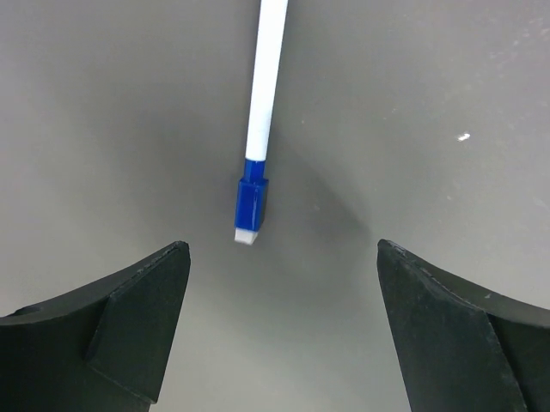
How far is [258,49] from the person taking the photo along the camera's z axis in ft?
0.424

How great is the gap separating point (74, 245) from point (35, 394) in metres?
0.152

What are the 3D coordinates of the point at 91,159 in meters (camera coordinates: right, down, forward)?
(-0.096, -0.024, 0.171)

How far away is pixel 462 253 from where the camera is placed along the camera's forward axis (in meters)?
0.153

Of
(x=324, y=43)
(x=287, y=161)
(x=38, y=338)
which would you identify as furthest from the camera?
(x=287, y=161)

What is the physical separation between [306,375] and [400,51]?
179 mm

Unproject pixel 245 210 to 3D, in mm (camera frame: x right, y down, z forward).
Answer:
(-15, 2, 151)

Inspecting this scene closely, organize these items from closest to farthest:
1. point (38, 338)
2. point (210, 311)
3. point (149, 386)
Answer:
1. point (38, 338)
2. point (149, 386)
3. point (210, 311)

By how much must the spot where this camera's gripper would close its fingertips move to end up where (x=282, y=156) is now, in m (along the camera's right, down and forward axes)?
(0.000, -0.042, 0.002)

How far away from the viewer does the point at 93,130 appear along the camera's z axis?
16.4cm

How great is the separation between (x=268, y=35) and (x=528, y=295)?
0.537 ft

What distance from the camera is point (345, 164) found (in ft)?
0.485

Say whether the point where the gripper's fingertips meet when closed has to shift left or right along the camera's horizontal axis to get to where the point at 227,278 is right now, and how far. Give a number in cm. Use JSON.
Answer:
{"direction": "left", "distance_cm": 2.9}

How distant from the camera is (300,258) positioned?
0.558 feet

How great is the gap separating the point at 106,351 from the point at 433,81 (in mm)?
141

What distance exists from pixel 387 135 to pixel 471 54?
4.1cm

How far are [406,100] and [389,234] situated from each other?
0.197 feet

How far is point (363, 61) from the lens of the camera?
13.1cm

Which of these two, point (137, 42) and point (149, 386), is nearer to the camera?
point (149, 386)

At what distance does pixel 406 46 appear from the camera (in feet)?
0.414

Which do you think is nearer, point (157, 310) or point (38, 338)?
point (38, 338)

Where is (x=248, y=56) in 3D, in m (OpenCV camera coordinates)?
(-0.013, -0.062, 0.138)

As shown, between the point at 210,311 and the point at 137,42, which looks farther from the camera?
the point at 210,311

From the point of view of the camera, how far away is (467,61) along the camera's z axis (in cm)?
12.4

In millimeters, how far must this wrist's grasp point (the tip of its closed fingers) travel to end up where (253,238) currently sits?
19

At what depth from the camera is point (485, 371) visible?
0.068 meters

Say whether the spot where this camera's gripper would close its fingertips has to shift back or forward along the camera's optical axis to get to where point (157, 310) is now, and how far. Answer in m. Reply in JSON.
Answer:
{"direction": "back", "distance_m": 0.036}
